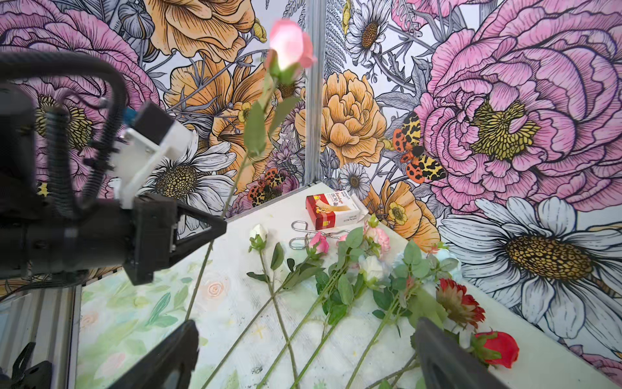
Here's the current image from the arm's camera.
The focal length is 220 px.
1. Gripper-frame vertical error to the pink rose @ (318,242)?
Down: 0.224 meters.
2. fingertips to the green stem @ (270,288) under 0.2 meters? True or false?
False.
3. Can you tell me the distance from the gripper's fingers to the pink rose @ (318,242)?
~0.431 meters.
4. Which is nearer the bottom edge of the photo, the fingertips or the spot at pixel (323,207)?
The fingertips.
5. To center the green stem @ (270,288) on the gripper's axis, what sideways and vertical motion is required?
Left: 0.077 meters and down: 0.275 meters.
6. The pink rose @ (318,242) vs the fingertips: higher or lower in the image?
Higher.
